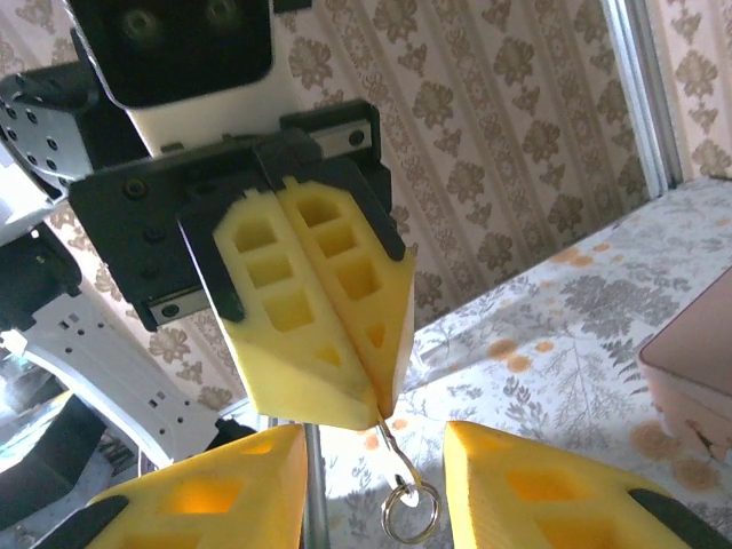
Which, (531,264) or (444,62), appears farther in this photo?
(531,264)

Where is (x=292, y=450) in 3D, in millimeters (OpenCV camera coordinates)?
(-14, 31, 80)

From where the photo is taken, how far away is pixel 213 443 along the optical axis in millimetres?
431

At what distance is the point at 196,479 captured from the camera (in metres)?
0.070

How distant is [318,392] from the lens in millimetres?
100

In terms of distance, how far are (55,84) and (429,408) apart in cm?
48.5

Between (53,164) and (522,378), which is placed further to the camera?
(522,378)

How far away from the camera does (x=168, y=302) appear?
0.158m

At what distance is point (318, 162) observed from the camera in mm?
130

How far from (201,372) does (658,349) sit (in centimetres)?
67.1

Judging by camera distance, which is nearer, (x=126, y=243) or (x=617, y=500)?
(x=617, y=500)

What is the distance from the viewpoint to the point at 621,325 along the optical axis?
0.521m

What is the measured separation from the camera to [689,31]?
621 millimetres

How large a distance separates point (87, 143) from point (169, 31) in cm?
13.0

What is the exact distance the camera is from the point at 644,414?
1.352 feet

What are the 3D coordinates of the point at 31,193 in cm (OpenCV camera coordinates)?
(-19.7, -4.7, 25.7)

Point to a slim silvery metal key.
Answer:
[390, 453]

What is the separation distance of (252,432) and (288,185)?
40.5 cm
